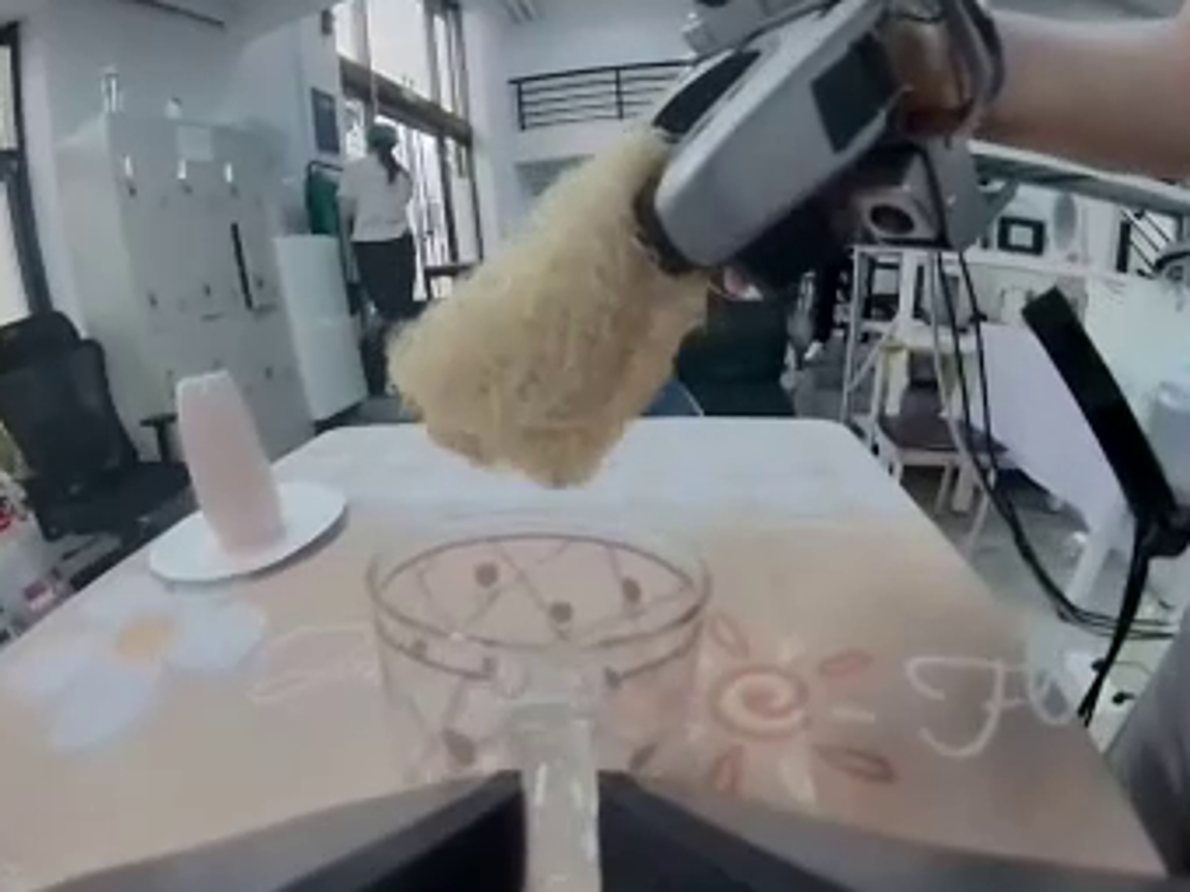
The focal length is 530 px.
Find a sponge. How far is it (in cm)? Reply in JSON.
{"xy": [537, 351], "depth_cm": 11.1}
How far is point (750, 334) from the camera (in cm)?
190.2
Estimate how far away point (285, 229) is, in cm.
239.8
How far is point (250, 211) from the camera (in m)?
2.087
